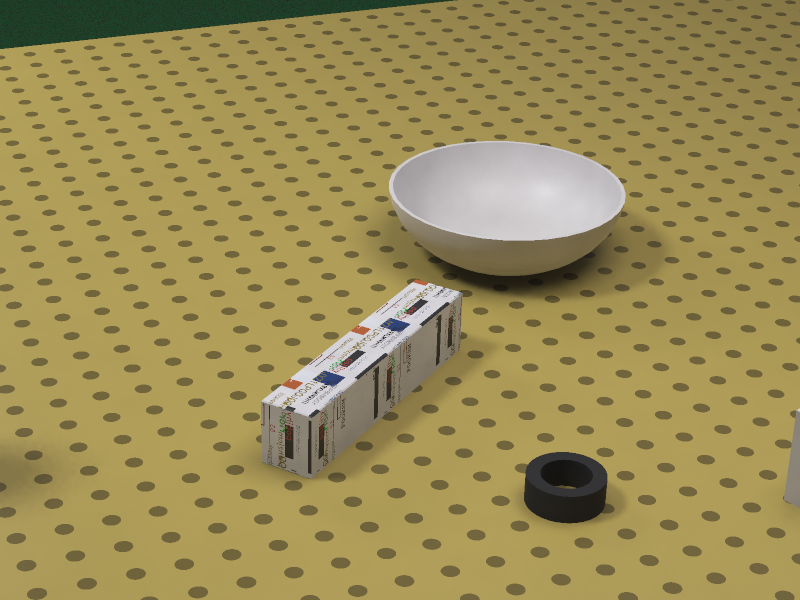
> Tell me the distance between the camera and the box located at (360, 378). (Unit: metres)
1.24 metres
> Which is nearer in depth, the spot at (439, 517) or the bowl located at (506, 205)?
The spot at (439, 517)
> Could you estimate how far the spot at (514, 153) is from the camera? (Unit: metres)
1.55 metres
